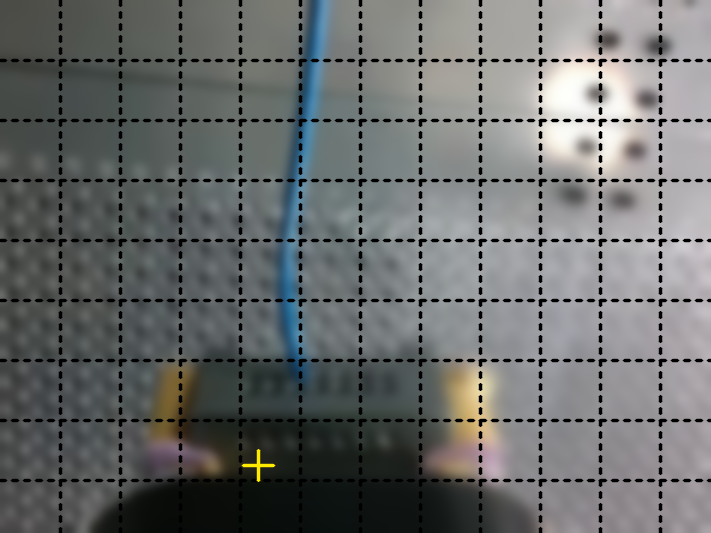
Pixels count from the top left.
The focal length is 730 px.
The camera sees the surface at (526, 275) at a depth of forty-eight centimetres.
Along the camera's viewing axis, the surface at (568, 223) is forty-seven centimetres out.
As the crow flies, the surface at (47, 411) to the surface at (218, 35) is twenty-seven centimetres.
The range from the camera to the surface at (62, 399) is forty-eight centimetres.
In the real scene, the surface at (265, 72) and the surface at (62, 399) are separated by twenty-five centimetres, point to point.
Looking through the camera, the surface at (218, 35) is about forty-three centimetres away.
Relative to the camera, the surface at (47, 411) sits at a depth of forty-eight centimetres.
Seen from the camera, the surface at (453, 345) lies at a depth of forty-nine centimetres.
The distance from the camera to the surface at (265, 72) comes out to forty-three centimetres.
